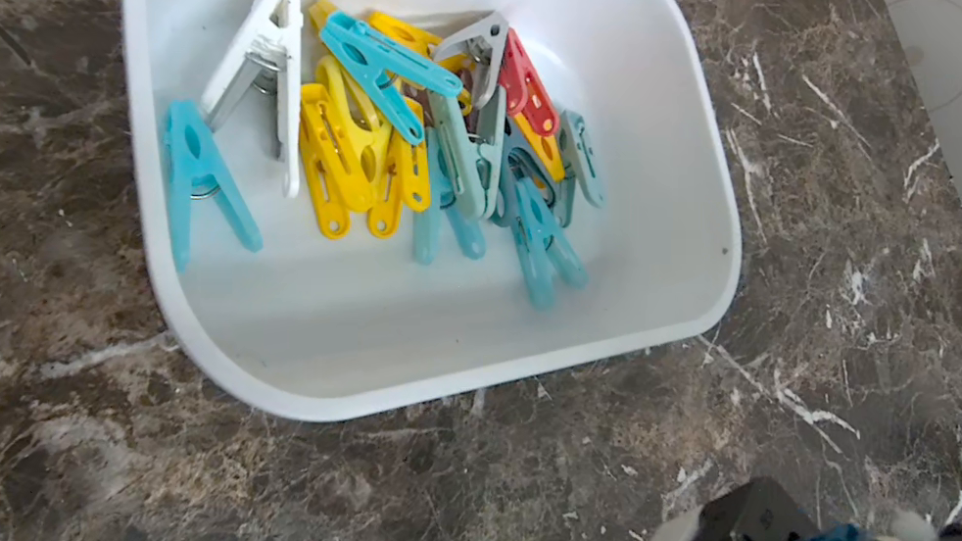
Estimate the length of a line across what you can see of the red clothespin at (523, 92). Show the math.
Actual span ≈ 4.1 cm
Endpoints: (503, 51), (544, 136)
Span in the image = √((544 - 503)² + (136 - 51)²) = 94 px
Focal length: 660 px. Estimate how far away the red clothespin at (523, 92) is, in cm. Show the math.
Depth = focal length × actual span / span in the image = 660 × 4.1 / 94 = 28.8 cm
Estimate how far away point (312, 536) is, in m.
0.231
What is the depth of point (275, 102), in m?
0.260
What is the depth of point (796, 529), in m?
0.176
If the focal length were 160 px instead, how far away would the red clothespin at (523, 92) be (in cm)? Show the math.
Depth = focal length × actual span / span in the image = 160 × 4.1 / 94 = 7.0 cm
